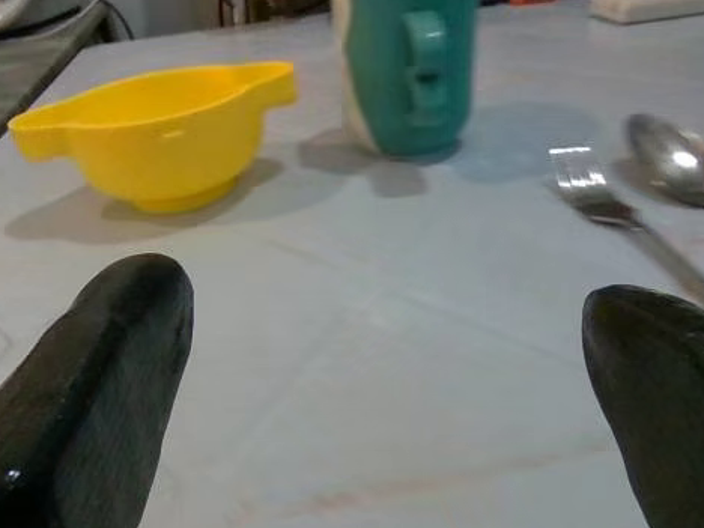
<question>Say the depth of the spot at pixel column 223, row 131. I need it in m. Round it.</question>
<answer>0.30 m</answer>
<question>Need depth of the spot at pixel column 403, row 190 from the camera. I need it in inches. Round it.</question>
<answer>13 in</answer>
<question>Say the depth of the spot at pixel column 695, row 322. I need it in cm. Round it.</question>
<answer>8 cm</answer>
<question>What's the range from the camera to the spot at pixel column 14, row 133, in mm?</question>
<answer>294 mm</answer>
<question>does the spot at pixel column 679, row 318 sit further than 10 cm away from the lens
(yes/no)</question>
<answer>No</answer>
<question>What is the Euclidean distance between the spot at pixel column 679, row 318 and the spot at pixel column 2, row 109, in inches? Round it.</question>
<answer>23 in</answer>
